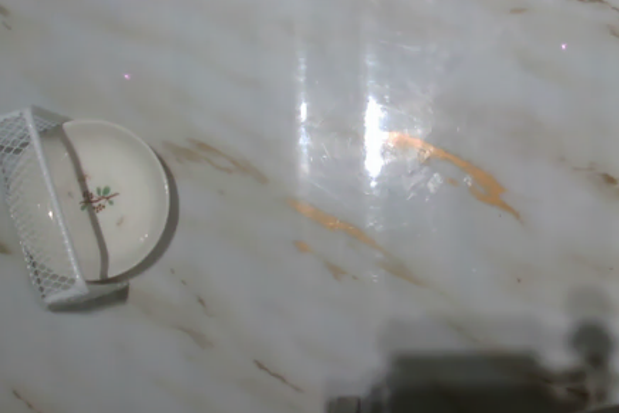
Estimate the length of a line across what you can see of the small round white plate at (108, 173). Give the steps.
Actual size ≈ 9.7 cm
Opposite edges: (90, 120), (137, 266)
Size in pixels = √((137 − 90)² + (266 − 120)²) = 153 px
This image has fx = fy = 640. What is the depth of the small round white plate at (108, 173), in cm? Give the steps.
Distance from the camera = focal length × actual size ÷ size in pixels = 640 × 9.7 ÷ 153 = 40.6 cm
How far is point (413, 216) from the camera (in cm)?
42.6
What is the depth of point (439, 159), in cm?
42.5
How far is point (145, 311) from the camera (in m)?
0.428
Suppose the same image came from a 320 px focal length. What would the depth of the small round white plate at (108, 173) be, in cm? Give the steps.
Distance from the camera = focal length × actual size ÷ size in pixels = 320 × 9.7 ÷ 153 = 20.3 cm
